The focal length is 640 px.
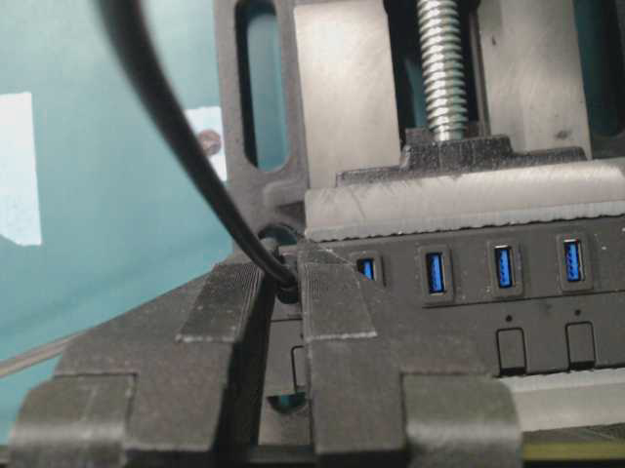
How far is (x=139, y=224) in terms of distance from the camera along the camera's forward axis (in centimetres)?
25.4

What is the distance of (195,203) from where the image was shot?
0.831ft

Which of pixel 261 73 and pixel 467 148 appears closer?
pixel 467 148

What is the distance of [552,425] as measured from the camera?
0.189 meters

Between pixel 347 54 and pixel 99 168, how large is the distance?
0.110m

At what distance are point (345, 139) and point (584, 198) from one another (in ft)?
0.263

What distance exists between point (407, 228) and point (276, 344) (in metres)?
0.054

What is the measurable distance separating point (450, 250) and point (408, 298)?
0.064ft

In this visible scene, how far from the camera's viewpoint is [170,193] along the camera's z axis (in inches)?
10.00

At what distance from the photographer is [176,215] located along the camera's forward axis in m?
0.253

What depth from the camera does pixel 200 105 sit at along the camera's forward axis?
25.5cm

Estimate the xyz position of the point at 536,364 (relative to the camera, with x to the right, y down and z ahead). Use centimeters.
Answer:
(6.8, 3.7, 19.0)

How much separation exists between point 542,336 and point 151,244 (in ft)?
0.491

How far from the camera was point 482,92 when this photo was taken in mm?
223

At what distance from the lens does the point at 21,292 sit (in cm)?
25.5

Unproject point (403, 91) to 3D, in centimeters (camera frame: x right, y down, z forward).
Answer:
(3.7, -5.9, 24.7)

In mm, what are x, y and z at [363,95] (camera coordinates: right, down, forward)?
(19, -52, 223)

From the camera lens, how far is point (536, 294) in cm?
19.1

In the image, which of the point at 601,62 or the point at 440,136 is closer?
the point at 440,136

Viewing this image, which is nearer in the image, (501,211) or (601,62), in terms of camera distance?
(501,211)
